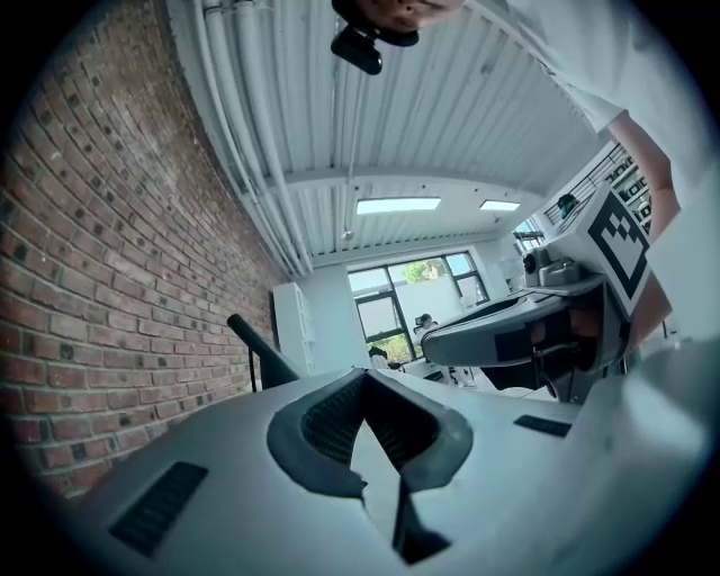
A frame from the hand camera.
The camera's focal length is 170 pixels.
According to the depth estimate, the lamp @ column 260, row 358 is 0.4 m from the camera.
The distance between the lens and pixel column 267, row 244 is 2.1 m.
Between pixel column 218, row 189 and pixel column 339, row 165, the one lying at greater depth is pixel column 339, row 165.
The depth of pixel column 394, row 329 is 3.5 m.
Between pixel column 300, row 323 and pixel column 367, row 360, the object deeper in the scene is pixel column 367, row 360.
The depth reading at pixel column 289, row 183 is 1.5 m.
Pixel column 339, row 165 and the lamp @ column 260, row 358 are 2.0 m apart.
